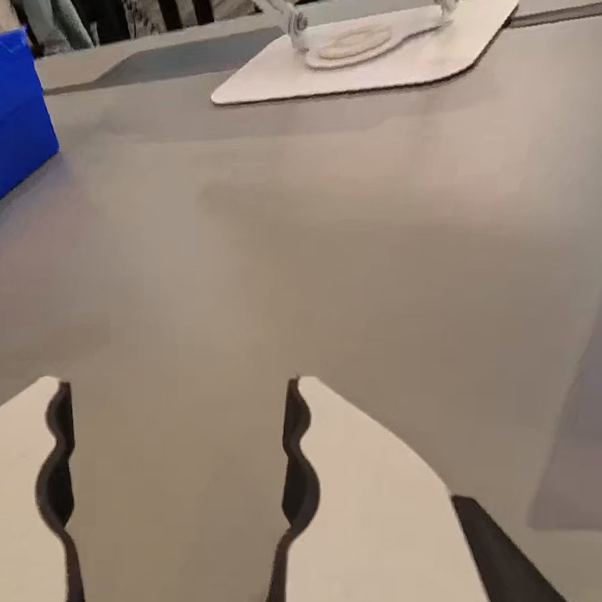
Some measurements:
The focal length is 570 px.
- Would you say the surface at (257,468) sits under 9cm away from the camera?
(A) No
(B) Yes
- A
